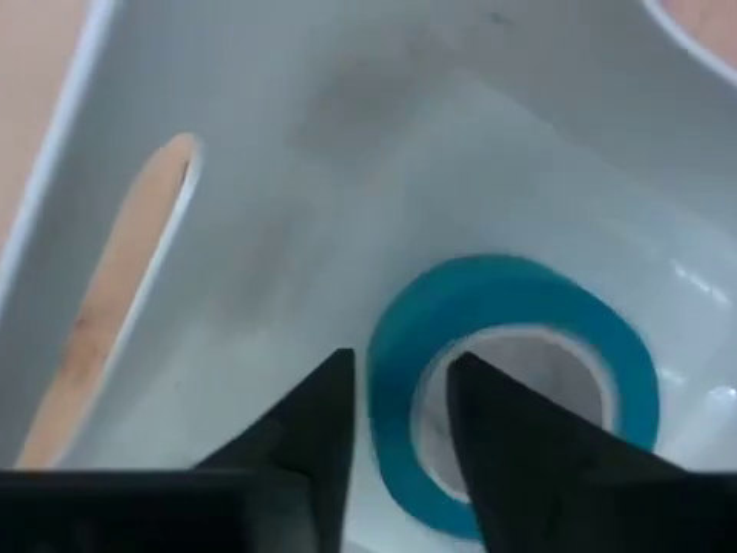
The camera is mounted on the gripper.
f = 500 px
Q: fingertip offset to the blue tape roll in gripper frame?
Right by 0.015 metres; up by 0.018 metres; forward by 0.000 metres
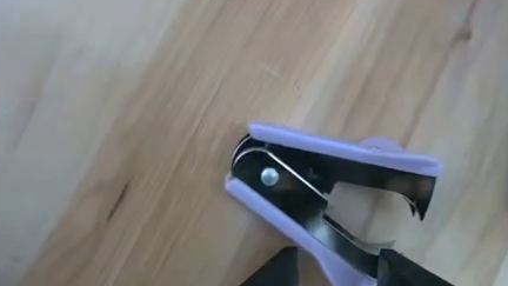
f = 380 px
Q: fingertip offset to the lilac stapler remover in gripper frame?
Left by 0.014 metres; up by 0.027 metres; forward by 0.006 metres
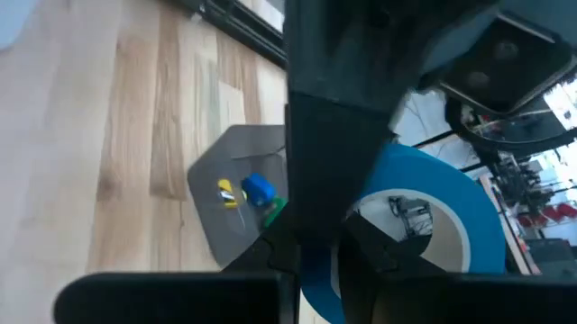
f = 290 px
Q: fingertip offset to the blue tape roll at (409,170) in gripper frame?
Right by 0.023 metres; up by 0.026 metres; back by 0.021 metres
